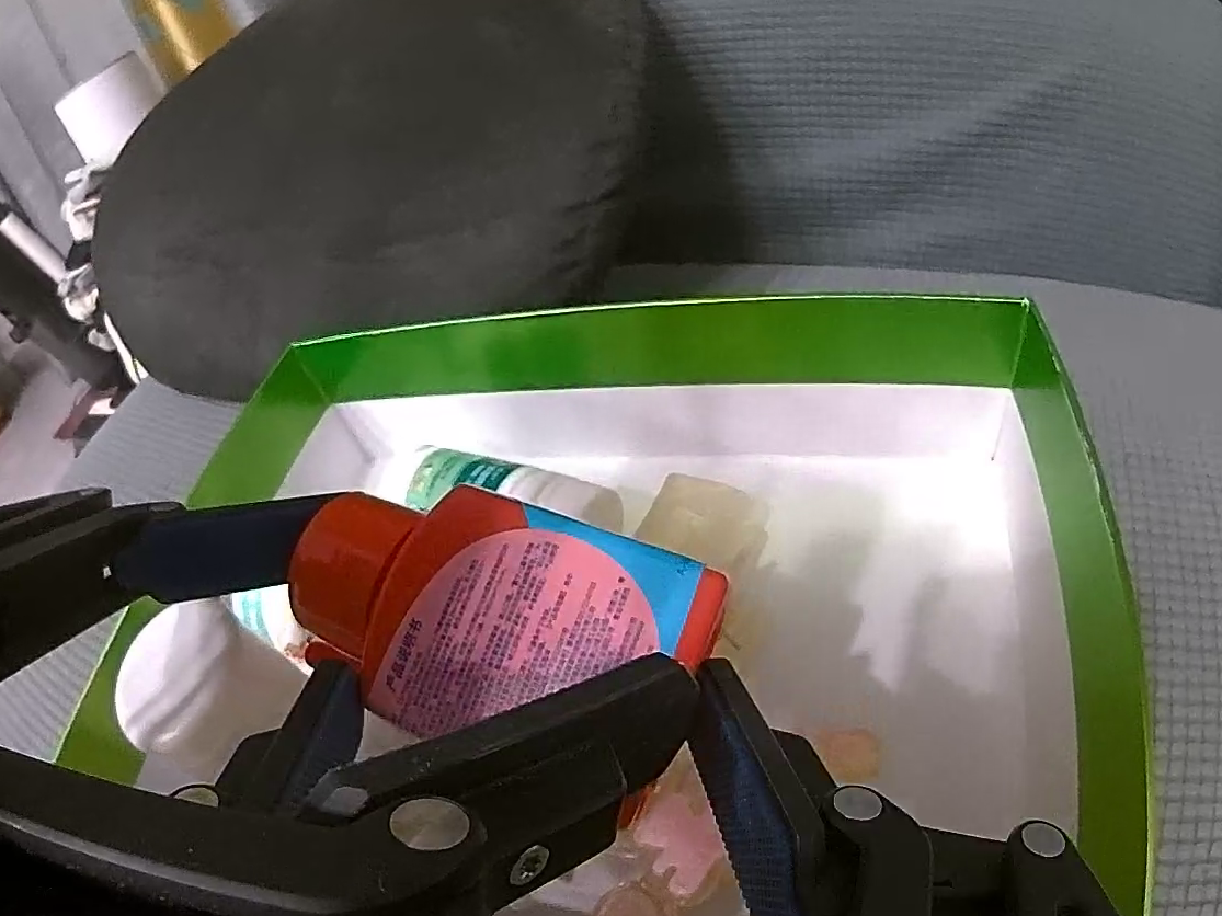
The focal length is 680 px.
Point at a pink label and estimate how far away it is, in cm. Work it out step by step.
Position in the image: (526, 615)
Edge pixels: (382, 668), (626, 572)
Apparent span = sqrt((626 - 382)^2 + (668 - 572)^2) = 262 px
Actual span: about 4.5 cm
Depth = focal length * actual span / apparent span = 680 * 4.5 / 262 = 11.7 cm
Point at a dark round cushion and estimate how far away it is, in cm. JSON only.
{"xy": [422, 139], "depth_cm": 25.0}
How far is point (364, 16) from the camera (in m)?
0.29
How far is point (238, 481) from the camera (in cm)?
23.1
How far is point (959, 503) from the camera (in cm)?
18.1
